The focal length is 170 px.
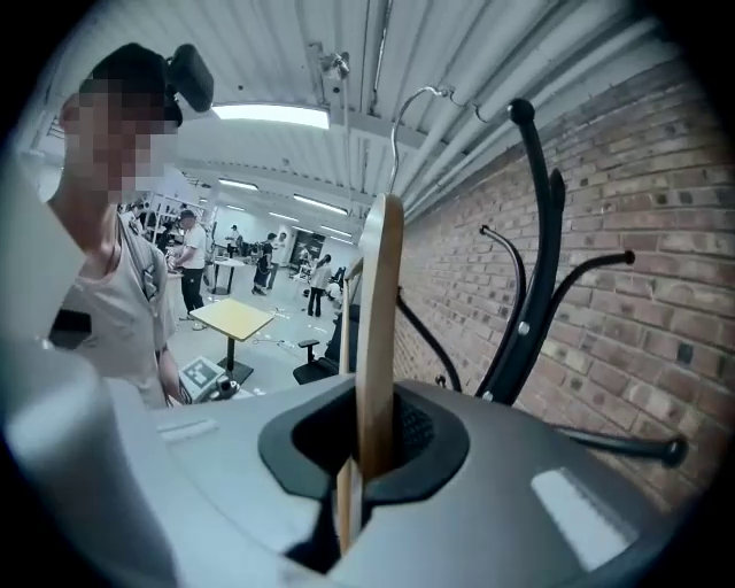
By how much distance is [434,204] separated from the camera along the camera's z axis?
69.66 inches

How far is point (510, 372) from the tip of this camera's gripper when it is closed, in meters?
0.185

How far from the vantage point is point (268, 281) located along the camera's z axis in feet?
13.606

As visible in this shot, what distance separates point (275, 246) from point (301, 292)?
1.383 meters

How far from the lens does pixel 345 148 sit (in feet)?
5.886

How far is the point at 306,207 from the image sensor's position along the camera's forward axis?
3.787 metres

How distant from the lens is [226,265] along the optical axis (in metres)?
3.398

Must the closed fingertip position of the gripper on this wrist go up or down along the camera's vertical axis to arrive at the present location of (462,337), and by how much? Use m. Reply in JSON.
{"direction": "down", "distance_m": 0.180}

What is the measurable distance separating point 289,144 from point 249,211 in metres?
2.754

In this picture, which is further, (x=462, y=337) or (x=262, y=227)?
(x=262, y=227)

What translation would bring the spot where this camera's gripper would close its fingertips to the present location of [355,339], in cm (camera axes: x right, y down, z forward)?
(-13.9, 41.5, 157.4)

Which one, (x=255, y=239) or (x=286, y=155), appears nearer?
(x=286, y=155)

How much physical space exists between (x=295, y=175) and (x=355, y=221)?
1.639 m

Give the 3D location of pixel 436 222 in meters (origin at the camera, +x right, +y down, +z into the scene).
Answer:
(0.660, -0.693, 1.591)

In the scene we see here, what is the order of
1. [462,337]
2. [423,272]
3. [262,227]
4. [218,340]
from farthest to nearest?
[262,227] → [218,340] → [423,272] → [462,337]

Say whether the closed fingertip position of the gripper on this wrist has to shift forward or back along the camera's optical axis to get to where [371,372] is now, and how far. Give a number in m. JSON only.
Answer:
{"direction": "back", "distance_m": 0.020}

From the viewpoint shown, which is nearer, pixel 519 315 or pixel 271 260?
pixel 519 315

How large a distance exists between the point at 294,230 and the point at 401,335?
12.728 feet

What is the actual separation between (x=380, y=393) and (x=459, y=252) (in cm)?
118.8

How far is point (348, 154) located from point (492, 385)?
8.605ft

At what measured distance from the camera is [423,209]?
2.102 meters

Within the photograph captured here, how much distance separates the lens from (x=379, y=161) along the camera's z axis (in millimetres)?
1887

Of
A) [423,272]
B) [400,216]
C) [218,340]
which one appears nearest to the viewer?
[400,216]

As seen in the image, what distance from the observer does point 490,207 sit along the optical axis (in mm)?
826

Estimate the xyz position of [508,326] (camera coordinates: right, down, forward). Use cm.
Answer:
(17.8, 4.5, 18.8)

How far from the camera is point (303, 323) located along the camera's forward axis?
334.0 centimetres

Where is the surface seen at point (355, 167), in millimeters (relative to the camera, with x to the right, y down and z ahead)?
(-215, -1815, 2200)
